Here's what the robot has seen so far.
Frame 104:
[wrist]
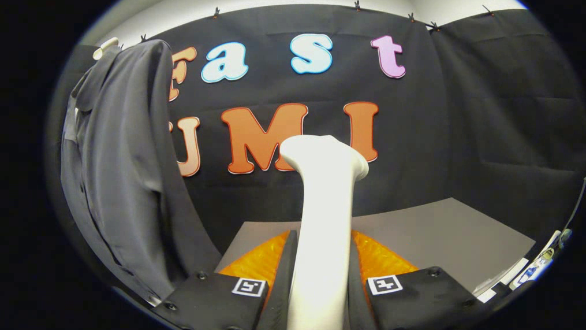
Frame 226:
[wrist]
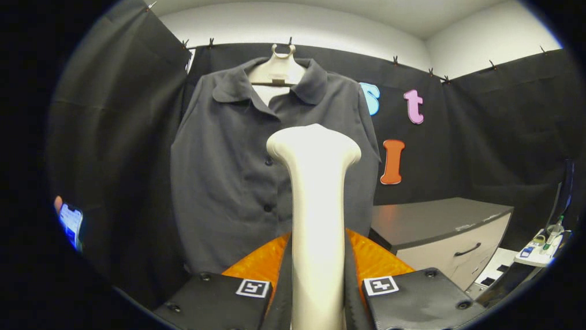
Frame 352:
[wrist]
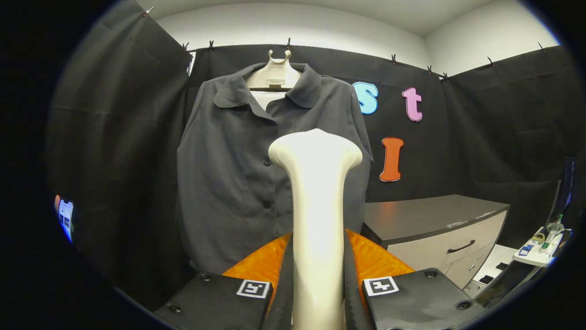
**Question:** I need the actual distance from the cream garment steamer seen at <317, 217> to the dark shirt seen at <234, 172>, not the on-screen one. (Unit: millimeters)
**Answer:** About 319 millimeters

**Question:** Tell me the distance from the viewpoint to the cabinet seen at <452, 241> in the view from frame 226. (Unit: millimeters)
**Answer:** About 291 millimeters

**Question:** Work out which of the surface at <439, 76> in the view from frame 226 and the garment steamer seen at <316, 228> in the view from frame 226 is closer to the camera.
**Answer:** The garment steamer seen at <316, 228> in the view from frame 226

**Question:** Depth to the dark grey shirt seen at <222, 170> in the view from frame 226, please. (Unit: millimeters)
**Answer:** About 363 millimeters

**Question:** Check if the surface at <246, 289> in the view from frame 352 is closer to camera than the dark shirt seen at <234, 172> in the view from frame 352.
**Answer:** Yes

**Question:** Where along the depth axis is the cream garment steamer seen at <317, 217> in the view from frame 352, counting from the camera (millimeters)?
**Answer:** About 118 millimeters

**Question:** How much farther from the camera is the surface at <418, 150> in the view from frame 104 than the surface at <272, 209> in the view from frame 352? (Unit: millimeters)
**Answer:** 459 millimeters

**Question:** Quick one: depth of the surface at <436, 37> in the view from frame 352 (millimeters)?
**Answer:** About 1462 millimeters

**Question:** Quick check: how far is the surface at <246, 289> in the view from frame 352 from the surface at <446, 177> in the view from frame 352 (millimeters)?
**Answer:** About 1633 millimeters

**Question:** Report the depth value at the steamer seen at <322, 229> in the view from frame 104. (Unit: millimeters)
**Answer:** About 111 millimeters

